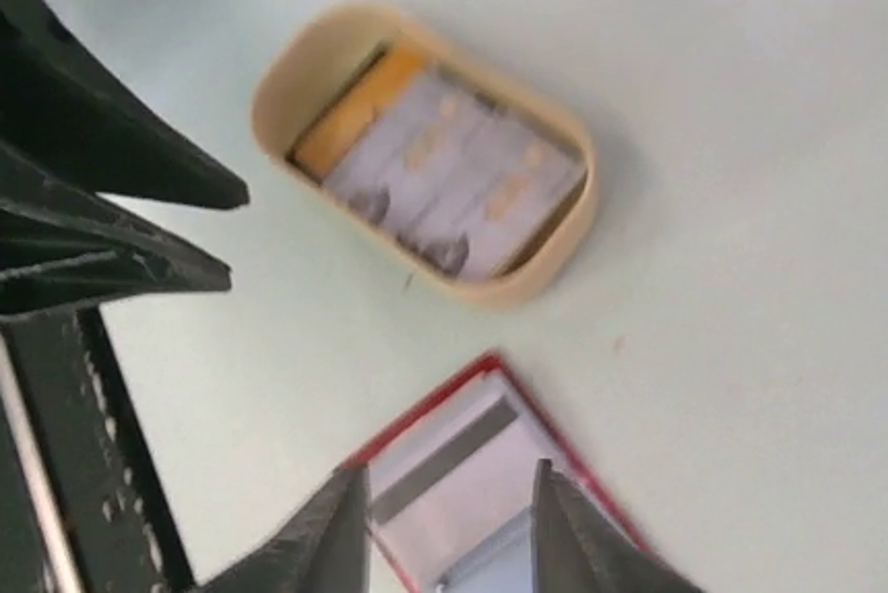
Distance from the fingertips to the beige tray @ 331,50: 16 in.
